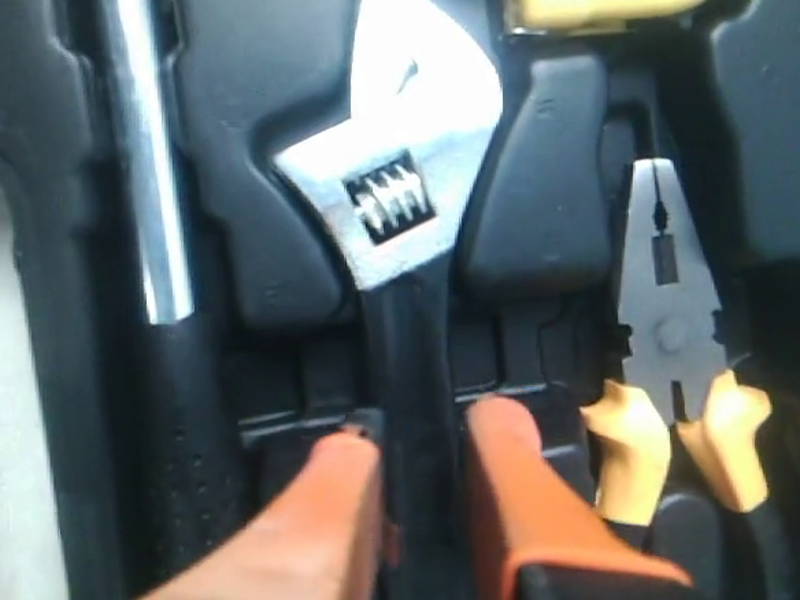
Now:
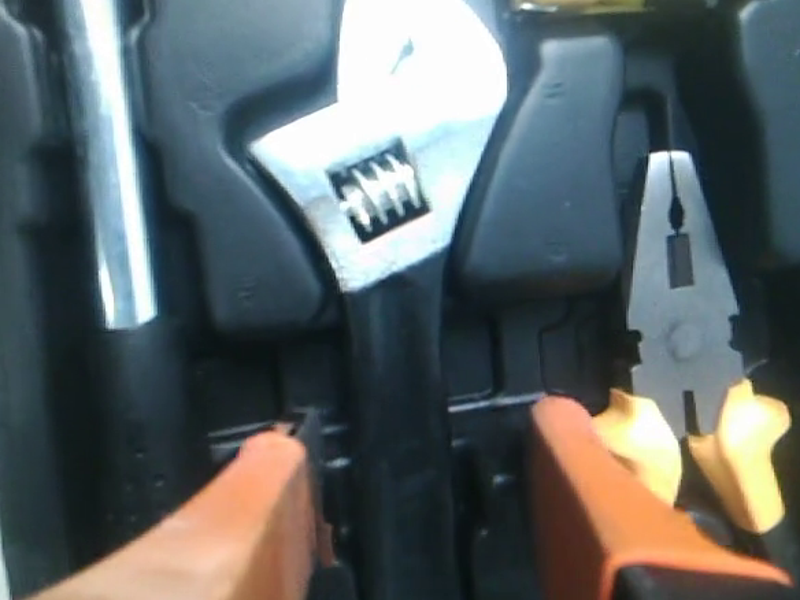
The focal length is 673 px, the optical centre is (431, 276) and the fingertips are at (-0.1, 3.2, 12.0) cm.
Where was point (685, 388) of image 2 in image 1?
[673, 378]
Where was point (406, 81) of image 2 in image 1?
[411, 99]
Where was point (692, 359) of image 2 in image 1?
[679, 351]
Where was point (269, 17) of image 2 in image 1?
[284, 41]
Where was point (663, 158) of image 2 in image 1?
[647, 165]
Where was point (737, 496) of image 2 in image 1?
[722, 478]
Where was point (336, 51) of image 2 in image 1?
[349, 72]
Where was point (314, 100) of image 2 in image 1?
[330, 117]
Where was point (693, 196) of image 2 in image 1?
[676, 200]
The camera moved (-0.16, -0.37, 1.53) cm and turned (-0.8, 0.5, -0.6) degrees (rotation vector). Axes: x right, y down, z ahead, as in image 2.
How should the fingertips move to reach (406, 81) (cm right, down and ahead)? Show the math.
In image 1: (411, 99)
Lens distortion: small
With the camera's turn undone = (411, 99) rotated by (0.8, -0.5, 0.6) degrees = (407, 89)
Shift in y = 89 − 81 = 8 px, too small to triangulate
Depth ≈ 11.5 cm
Right of the camera = (x − centre x) × depth ÷ focal length = (406 − 431) × 11.5 ÷ 673 = -0.4 cm
Down from the camera = (y − centre y) × depth ÷ focal length = (81 − 276) × 11.5 ÷ 673 = -3.3 cm
Offset = (right, down, depth) − fingertips = (-0.4, -3.3, 11.5) − (-0.1, 3.2, 12.0) = (-0.3, -6.5, -0.5) cm
Between the fingers? no
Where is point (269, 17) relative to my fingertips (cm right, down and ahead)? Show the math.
In image 1: (284, 41)
Lens distortion: small
With the camera's turn undone = (284, 41) rotated by (0.8, -0.5, 0.6) degrees = (280, 28)
Shift in x = 280 − 269 = 11 px
Pixels from centre = 280 − 431 = -151 px
Depth = (focal length × move right − pixels from centre × move ahead) ÷ shift = (673 × (-0.16) − (-151) × 1.53) ÷ 11 = (-107.68 − (-231.03)) ÷ 11 = 123.35 ÷ 11 = 11.2 cm
Right of the camera = (x − centre x) × depth ÷ focal length = (269 − 431) × 11.2 ÷ 673 = -2.7 cm
Down from the camera = (y − centre y) × depth ÷ focal length = (17 − 276) × 11.2 ÷ 673 = -4.3 cm
Offset = (right, down, depth) − fingertips = (-2.7, -4.3, 11.2) − (-0.1, 3.2, 12.0) = (-2.6, -7.5, -0.8) cm
Between the fingers? no
